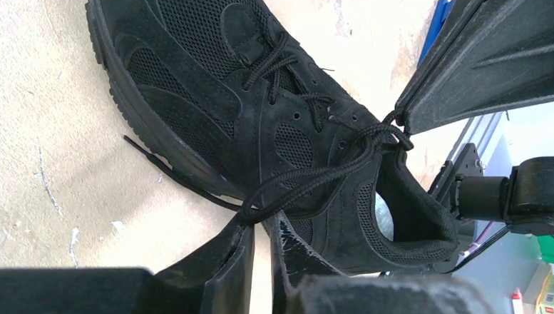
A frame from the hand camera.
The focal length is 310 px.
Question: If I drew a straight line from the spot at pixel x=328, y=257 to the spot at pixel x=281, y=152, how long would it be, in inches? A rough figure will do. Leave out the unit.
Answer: 3

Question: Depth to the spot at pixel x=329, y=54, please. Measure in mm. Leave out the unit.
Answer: 299

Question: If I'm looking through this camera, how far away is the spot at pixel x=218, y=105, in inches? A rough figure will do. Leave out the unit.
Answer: 6

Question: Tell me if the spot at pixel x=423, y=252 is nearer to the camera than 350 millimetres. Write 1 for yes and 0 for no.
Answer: 1

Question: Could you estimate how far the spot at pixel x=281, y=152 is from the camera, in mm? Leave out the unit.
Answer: 166

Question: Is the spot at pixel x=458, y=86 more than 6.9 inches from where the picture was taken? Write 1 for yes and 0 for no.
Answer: 0

